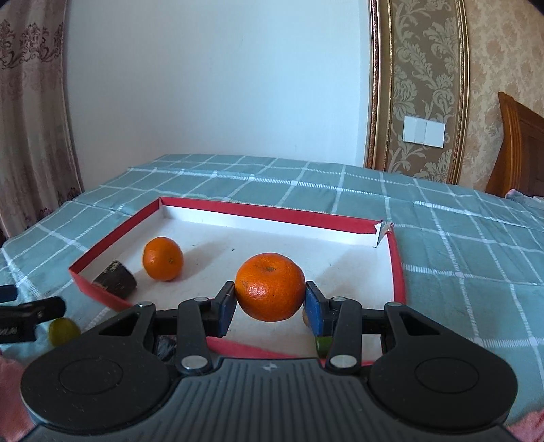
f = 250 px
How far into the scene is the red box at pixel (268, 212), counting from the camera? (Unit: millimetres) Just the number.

320

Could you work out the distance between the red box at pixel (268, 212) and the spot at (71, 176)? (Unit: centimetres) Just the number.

108.8

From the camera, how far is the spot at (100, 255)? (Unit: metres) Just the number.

0.250

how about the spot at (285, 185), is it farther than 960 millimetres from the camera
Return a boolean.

false

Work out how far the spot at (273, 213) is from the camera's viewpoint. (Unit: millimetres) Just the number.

319

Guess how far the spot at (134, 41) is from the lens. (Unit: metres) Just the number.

0.671

